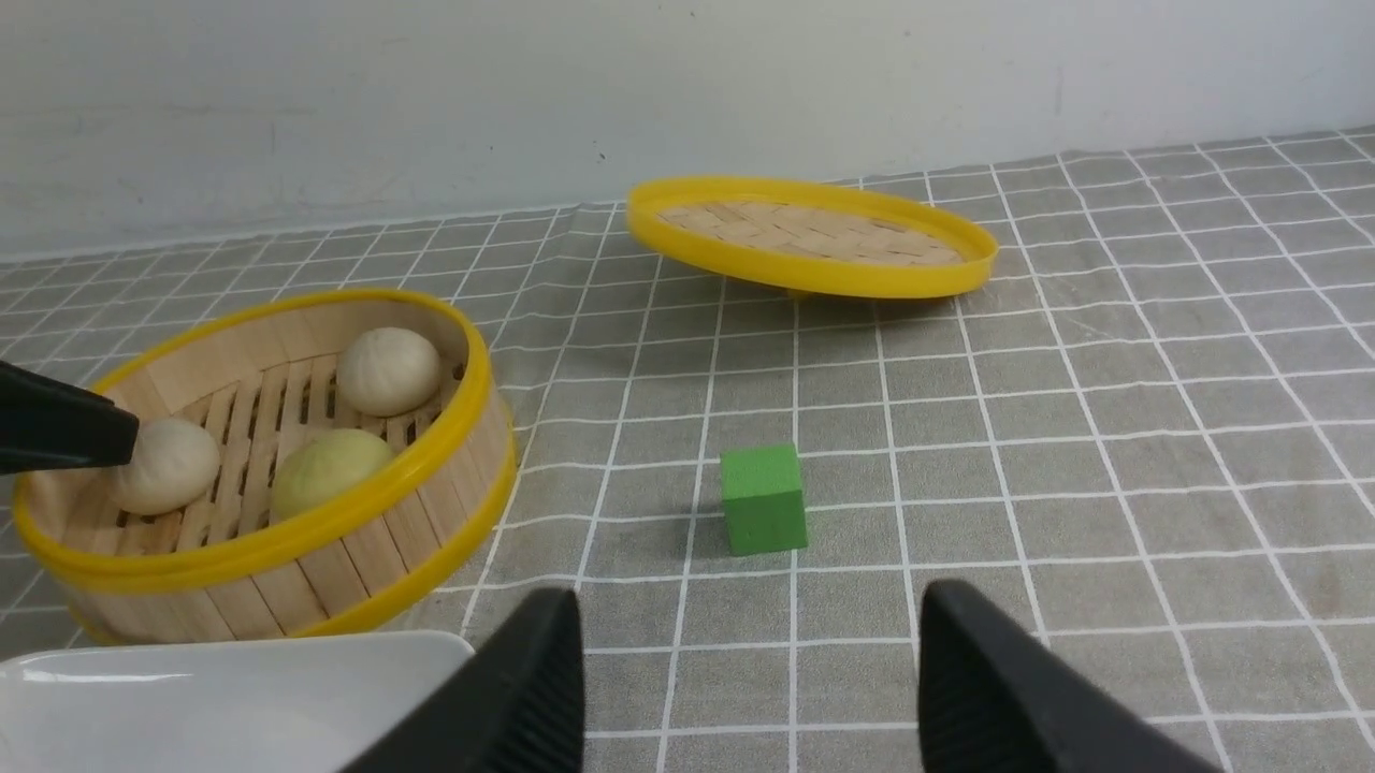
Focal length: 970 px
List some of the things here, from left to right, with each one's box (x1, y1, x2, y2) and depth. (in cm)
1. white plate: [0, 630, 473, 773]; 38.9 cm
2. bamboo steamer basket: [14, 289, 517, 643]; 38.6 cm
3. light green bun: [271, 428, 395, 521]; 42.7 cm
4. green block: [721, 444, 808, 556]; 41.4 cm

